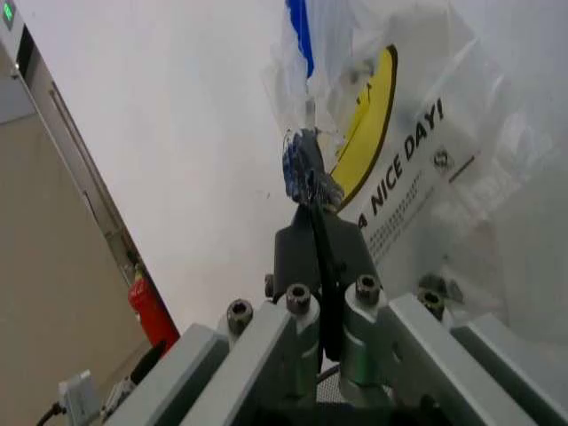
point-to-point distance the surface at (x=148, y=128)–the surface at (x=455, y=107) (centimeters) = 62.4
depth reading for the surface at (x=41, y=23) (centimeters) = 75.7
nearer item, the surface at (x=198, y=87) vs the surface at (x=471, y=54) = surface at (x=471, y=54)
